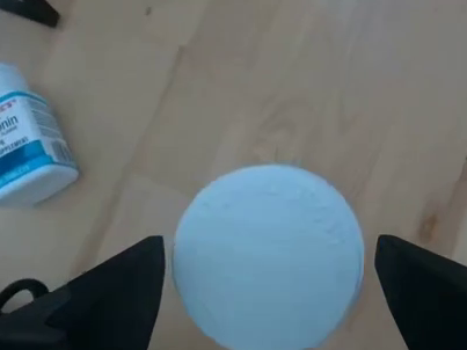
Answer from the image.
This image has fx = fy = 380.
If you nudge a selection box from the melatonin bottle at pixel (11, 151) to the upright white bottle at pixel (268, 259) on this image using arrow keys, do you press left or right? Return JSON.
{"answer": "right"}
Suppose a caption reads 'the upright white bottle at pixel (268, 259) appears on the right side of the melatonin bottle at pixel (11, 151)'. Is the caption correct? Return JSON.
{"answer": "yes"}
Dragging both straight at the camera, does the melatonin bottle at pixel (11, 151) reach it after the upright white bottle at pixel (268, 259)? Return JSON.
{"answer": "yes"}
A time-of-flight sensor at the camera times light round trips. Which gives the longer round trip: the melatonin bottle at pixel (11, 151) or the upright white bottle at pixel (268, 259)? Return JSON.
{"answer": "the melatonin bottle"}
